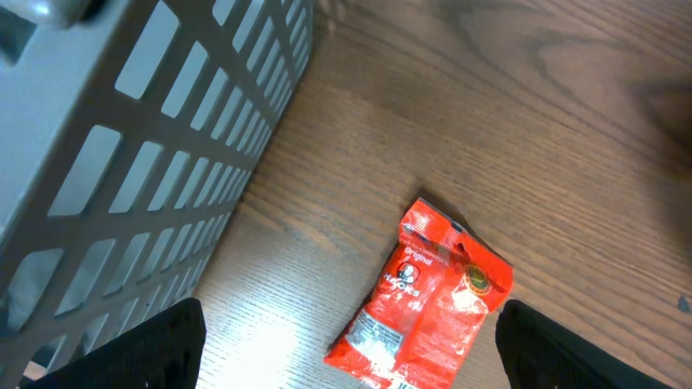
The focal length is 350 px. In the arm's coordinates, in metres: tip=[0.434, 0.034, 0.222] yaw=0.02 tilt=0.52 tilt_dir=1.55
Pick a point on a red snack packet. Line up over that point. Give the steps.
Red snack packet: at (402, 349)
Where the gripper would land: (341, 248)
Offset right in the image ≈ 0.051 m
Offset up in the image ≈ -0.080 m
Image right, in the arm's axes = (cos(yaw), sin(yaw)) = (cos(0.02), sin(0.02)) = (1.000, 0.020)
Image up, in the arm's axes = (-sin(yaw), cos(yaw)) = (-0.020, 1.000)
Move = offset right * image right + offset up * image up = 0.051 * (1.000, 0.020) + (-0.080) * (-0.020, 1.000) = (0.053, -0.079) m
Goal = tip + move = (0.434, 0.034) + (0.053, -0.079) = (0.487, -0.045) m
Distance to move = sqrt(0.053^2 + (-0.079)^2) = 0.095 m
Lined up before moving (within 0.02 m)? 0.095 >= 0.02, so no
